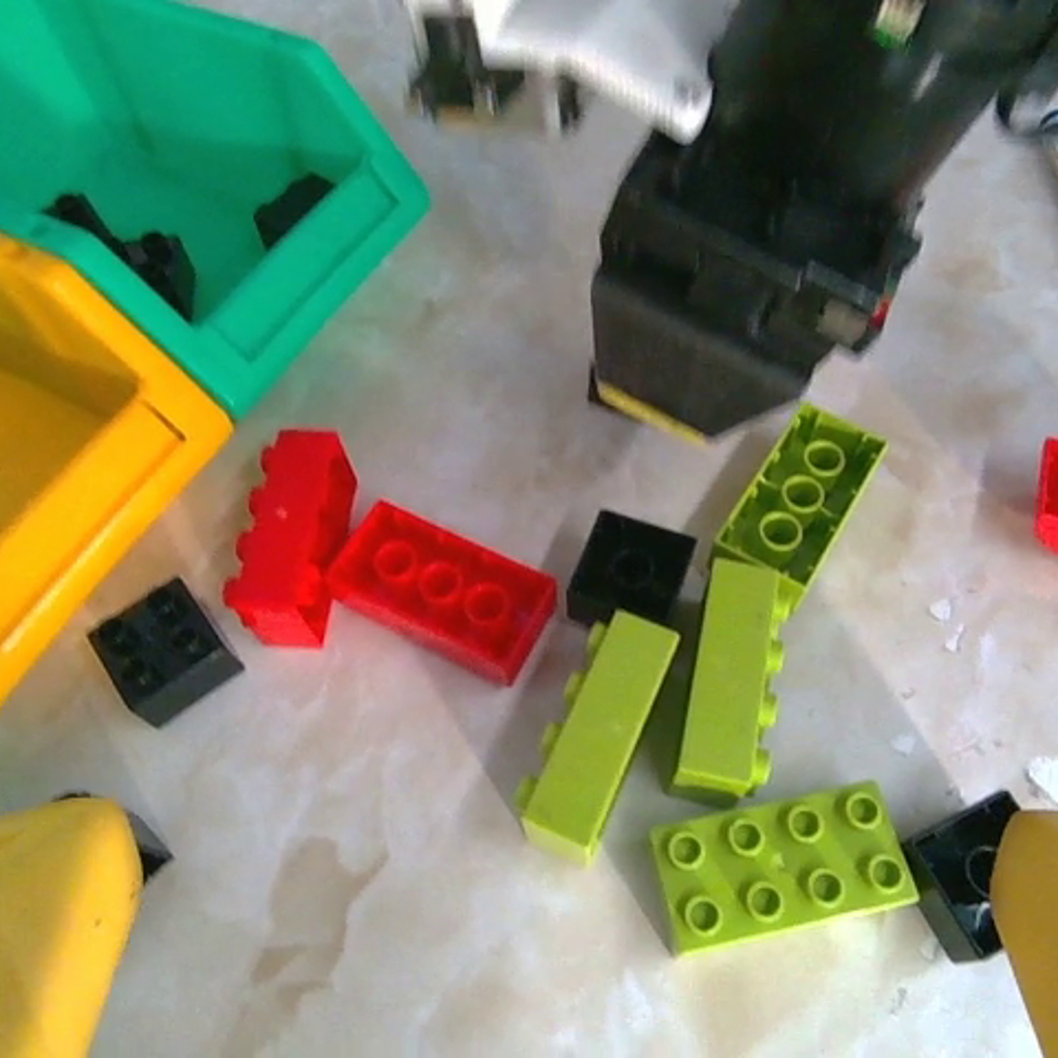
### I need to know which is nearer the camera, the orange-yellow container near (54, 430) or the lime brick near (779, 869).
lime brick

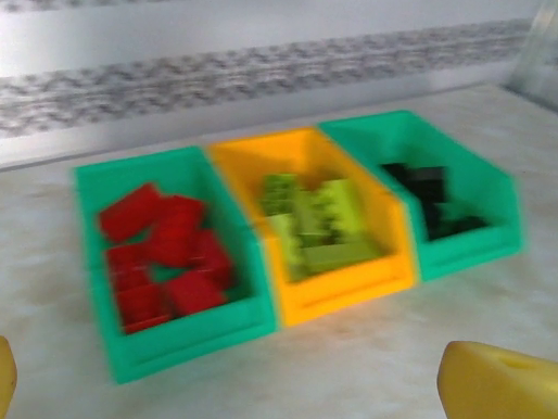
### I need to know which is nearer the camera, the lime green lego near (281, 223) or the orange-yellow bin near (303, 152).
lime green lego

